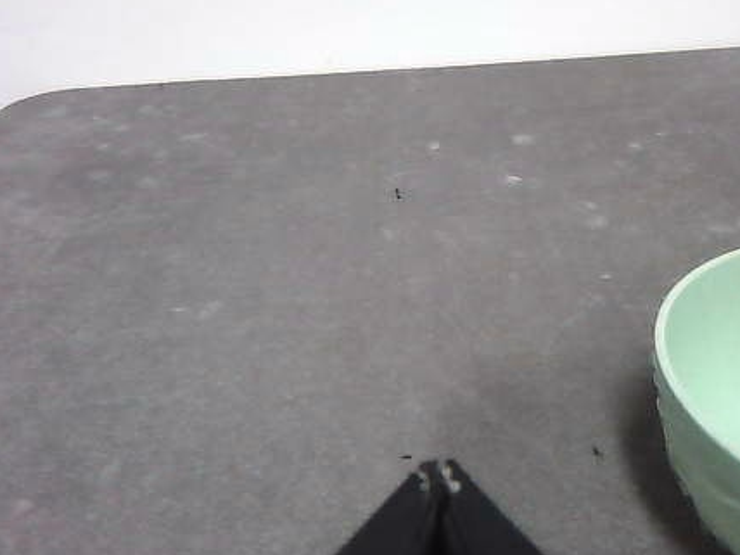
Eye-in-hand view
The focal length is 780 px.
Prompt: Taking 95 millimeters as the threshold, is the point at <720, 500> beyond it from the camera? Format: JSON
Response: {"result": true}

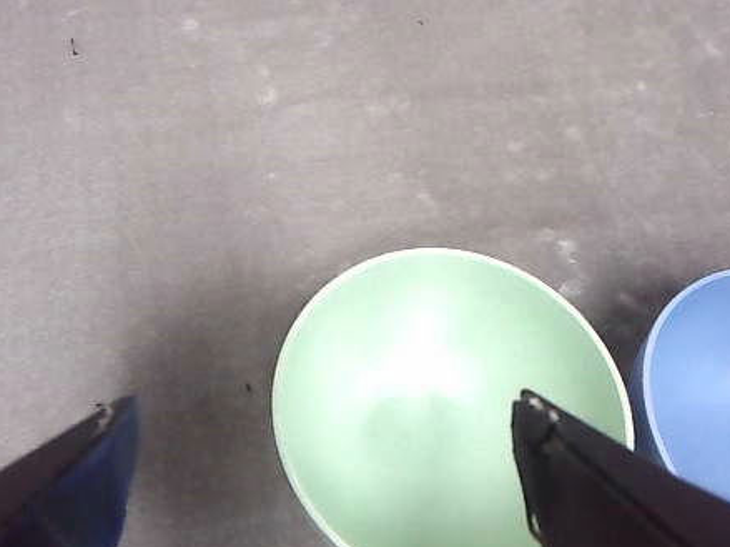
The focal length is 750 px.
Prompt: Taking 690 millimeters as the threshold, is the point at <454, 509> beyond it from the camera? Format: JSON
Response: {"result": false}

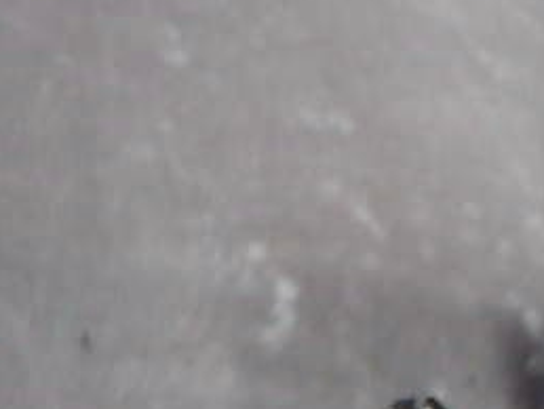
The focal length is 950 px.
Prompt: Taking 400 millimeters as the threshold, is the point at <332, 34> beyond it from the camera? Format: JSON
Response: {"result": true}

